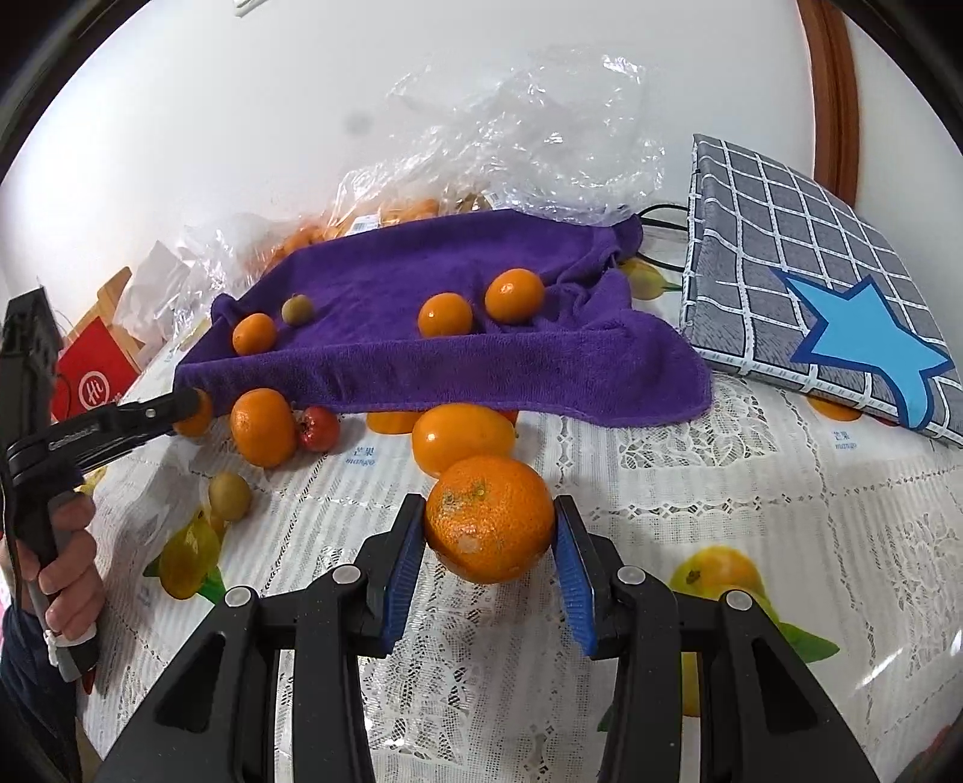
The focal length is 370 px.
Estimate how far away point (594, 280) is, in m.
0.221
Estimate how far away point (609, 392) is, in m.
0.154
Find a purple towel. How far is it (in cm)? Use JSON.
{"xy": [593, 360], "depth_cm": 15.1}
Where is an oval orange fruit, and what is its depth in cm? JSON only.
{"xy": [489, 512], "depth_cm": 10.1}
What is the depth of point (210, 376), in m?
0.210
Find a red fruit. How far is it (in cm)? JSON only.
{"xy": [319, 425], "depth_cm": 17.4}
